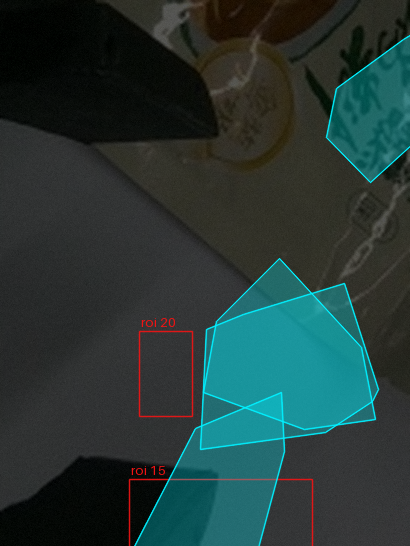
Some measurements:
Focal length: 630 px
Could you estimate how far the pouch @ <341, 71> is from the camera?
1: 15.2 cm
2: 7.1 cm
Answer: 1: 15.2 cm
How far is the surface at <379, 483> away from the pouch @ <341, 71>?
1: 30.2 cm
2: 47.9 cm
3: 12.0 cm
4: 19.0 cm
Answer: 3: 12.0 cm
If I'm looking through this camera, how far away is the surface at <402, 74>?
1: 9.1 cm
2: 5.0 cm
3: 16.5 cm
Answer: 3: 16.5 cm
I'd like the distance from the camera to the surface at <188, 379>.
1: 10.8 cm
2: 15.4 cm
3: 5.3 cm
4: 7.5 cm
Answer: 2: 15.4 cm
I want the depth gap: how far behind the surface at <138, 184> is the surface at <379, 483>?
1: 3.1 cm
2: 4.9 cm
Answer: 2: 4.9 cm
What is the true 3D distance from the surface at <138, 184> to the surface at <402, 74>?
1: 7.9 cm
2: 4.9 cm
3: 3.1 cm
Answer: 1: 7.9 cm
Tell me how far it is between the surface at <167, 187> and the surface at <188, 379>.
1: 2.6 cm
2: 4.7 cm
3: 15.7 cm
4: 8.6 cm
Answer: 2: 4.7 cm
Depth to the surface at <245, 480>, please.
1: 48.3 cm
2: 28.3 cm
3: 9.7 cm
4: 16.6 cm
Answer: 4: 16.6 cm
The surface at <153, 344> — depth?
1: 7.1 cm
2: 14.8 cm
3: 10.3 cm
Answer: 2: 14.8 cm
